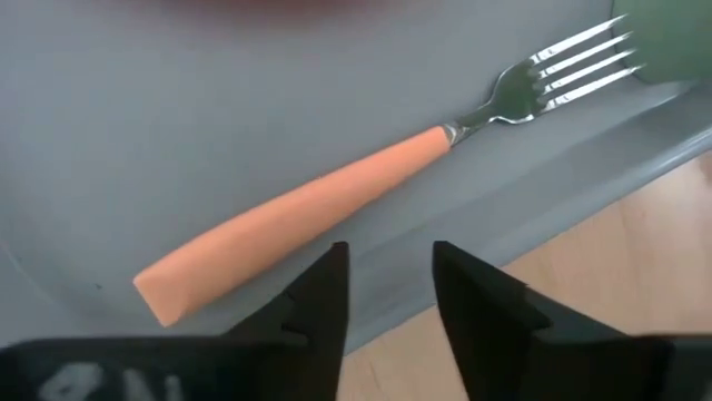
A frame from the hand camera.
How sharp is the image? The image is a bit soft, with the fork fairly clear but the gripper and the top edge blurry.
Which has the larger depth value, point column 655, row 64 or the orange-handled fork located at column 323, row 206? Point column 655, row 64
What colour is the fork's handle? Light orange
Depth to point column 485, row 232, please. 14.0 centimetres
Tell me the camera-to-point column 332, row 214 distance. 11.8 centimetres
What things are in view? A fork lies in a grey tray on a wooden surface, with a green object and a blurry reddish one at the edges, and black gripper fingers below.
